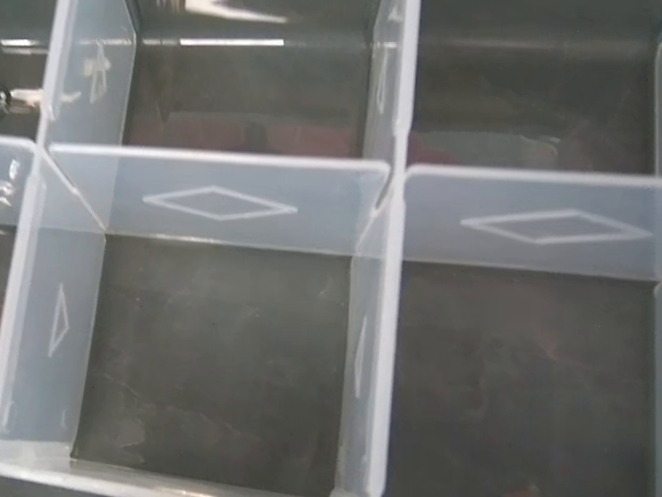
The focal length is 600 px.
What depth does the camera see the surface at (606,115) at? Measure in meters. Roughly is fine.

0.20 m

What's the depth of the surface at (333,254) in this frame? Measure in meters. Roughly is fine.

0.17 m

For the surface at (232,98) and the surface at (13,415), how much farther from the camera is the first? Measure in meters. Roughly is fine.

0.08 m

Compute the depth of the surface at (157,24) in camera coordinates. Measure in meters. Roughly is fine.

0.19 m

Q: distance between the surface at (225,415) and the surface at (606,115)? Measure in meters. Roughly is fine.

0.13 m

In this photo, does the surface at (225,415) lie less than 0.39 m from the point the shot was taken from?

yes

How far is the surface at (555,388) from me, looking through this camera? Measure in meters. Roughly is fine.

0.17 m

